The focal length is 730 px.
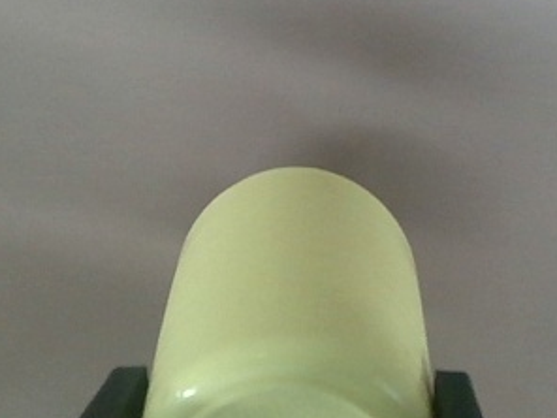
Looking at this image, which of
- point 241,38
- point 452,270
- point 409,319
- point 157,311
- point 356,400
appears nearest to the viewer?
point 356,400

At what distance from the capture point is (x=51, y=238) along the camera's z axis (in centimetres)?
36.2

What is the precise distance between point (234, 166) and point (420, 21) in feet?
0.347

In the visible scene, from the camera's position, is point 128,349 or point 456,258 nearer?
point 456,258

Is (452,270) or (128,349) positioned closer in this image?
(452,270)

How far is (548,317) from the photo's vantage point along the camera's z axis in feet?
1.106

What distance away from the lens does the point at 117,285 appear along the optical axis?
14.38 inches

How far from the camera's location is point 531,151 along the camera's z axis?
31.2 centimetres

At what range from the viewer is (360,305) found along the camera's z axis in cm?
15.5

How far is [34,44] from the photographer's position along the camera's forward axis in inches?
13.01

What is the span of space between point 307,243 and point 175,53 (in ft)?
0.577

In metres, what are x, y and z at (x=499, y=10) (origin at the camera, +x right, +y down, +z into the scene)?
(0.093, -0.084, 0.294)

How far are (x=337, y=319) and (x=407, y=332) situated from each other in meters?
0.021

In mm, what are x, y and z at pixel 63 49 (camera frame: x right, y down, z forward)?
(-96, -72, 329)

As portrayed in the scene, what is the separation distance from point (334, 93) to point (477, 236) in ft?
0.303

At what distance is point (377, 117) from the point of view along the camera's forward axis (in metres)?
0.318

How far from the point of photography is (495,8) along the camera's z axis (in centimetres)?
29.4

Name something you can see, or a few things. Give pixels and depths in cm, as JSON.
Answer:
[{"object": "yellow cup", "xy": [292, 385], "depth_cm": 13.5}]
